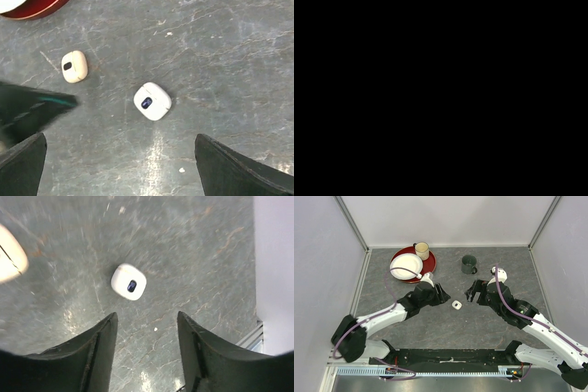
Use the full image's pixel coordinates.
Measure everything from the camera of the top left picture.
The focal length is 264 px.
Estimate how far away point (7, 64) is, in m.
0.543
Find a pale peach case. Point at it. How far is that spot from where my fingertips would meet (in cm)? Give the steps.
Where the fingertips would meet: pixel (119, 140), depth: about 14.9 cm
Pale peach case: pixel (74, 66), depth: about 44.0 cm
Forward = object depth - fingertip depth = 44.0 - 14.9 = 29.1 cm
Right of the fingertips: about -8.0 cm
Down from the fingertips: about -8.3 cm
Distance = sqrt(forward^2 + right^2 + down^2) = sqrt(29.1^2 + (-8.0)^2 + (-8.3)^2) = 31.3 cm
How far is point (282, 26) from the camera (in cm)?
33.9
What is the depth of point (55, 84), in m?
0.482
